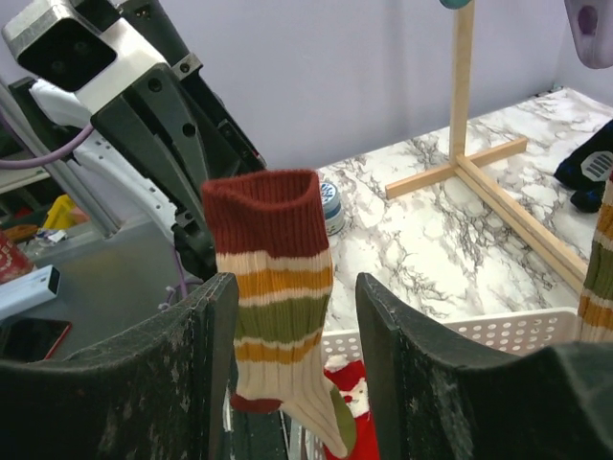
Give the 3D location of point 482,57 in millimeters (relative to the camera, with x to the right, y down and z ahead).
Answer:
(359, -363, 772)

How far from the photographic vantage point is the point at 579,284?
460 millimetres

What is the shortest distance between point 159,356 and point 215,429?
5.3 centimetres

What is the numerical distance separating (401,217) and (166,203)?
375 millimetres

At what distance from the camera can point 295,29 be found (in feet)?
2.165

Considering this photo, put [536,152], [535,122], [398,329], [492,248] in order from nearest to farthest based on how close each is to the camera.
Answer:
[398,329] < [492,248] < [536,152] < [535,122]

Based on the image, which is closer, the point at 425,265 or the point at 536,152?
the point at 425,265

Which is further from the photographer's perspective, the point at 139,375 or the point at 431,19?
the point at 431,19

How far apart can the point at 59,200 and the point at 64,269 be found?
170.5 centimetres

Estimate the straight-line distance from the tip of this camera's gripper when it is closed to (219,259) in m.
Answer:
0.063

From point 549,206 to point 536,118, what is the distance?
0.265 meters

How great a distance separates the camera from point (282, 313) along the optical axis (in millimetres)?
205

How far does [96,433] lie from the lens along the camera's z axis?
0.056 m

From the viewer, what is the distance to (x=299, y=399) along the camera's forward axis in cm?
24.2

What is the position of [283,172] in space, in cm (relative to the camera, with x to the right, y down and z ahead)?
(-1.4, -3.1, 19.5)

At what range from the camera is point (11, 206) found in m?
2.445

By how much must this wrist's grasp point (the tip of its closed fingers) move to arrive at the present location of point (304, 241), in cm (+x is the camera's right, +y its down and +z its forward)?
(0.3, -1.5, 3.4)

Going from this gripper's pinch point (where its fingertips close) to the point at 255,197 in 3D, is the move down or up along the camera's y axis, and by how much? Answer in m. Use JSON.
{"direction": "up", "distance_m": 0.037}

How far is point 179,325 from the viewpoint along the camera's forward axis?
9.1 centimetres

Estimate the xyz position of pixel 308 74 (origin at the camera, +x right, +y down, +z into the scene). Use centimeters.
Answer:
(-0.1, -30.3, 71.6)

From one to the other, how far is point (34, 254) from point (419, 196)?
809 millimetres

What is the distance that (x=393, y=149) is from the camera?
0.783 metres

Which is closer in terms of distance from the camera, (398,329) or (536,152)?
(398,329)

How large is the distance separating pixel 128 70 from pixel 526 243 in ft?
1.767

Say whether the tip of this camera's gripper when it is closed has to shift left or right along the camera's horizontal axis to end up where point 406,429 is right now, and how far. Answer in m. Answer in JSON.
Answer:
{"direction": "right", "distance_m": 0.024}

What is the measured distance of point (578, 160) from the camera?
0.554 meters

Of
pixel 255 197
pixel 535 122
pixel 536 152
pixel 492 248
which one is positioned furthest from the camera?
pixel 535 122
